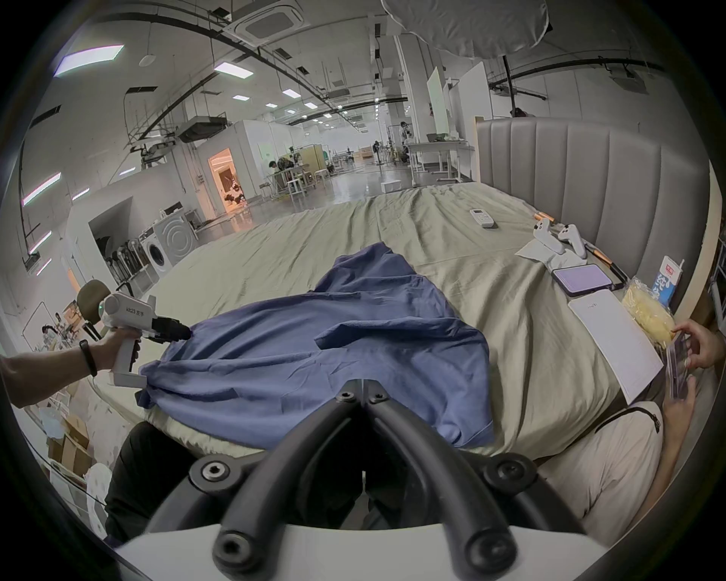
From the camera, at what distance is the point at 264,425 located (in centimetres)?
21.7

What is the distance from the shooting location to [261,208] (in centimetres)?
501.5

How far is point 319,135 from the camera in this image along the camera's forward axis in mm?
6138

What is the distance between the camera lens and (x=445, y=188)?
3.118 ft

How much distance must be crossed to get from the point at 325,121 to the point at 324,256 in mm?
7920

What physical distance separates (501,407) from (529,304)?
0.645 ft

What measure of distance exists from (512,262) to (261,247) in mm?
834

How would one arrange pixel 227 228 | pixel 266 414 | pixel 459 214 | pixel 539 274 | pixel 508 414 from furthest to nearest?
1. pixel 227 228
2. pixel 459 214
3. pixel 539 274
4. pixel 266 414
5. pixel 508 414

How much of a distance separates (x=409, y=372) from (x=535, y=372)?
0.565 feet

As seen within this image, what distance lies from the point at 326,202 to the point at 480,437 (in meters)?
3.986

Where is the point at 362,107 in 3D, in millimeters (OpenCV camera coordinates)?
(-18, -6195, 5560)

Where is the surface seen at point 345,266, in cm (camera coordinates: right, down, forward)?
(-4.0, -5.3, 47.5)

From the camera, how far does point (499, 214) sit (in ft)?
1.961

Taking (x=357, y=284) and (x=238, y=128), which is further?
(x=238, y=128)

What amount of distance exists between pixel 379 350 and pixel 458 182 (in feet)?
11.922

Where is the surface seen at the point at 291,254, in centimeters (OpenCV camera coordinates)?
(-22.3, -11.3, 64.0)

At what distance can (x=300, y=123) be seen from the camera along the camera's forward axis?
591.5cm

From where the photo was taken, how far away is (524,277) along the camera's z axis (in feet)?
1.139

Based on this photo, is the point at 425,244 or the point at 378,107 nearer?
the point at 425,244

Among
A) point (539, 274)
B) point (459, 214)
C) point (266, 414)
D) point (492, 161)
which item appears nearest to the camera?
point (266, 414)

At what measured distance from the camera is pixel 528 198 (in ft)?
2.013

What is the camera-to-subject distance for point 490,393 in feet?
0.679

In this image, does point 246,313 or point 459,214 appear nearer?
point 246,313
